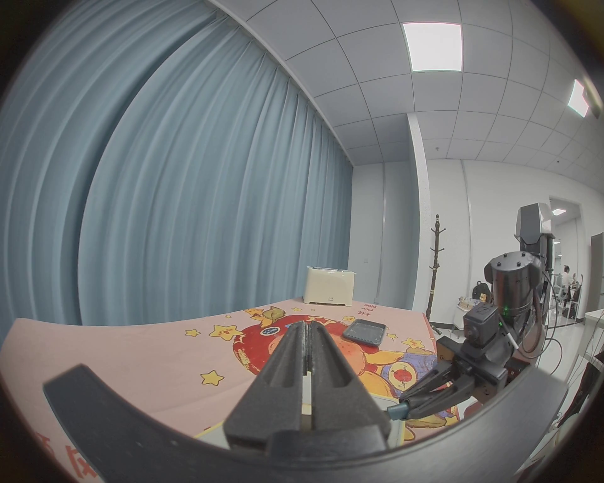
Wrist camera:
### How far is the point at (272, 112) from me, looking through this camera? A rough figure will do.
120 centimetres.

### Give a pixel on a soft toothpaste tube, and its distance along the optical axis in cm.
No soft toothpaste tube visible.

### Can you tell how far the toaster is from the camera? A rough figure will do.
71 centimetres.

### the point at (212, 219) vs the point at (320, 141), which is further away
The point at (320, 141).

